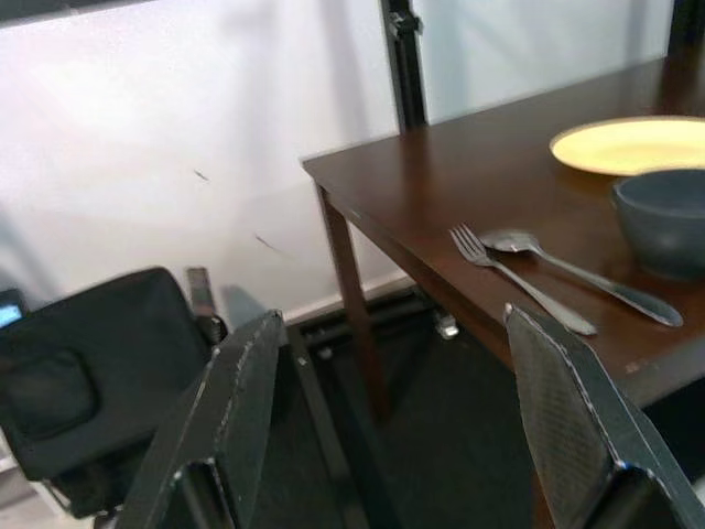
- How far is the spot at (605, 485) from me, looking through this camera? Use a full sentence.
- The depth at the spot at (605, 485) is 6.9 centimetres.
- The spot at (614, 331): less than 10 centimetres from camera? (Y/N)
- N.
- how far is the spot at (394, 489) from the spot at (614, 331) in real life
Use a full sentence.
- The real-world distance between the spot at (614, 331) and the spot at (394, 489) is approximately 71.5 centimetres.
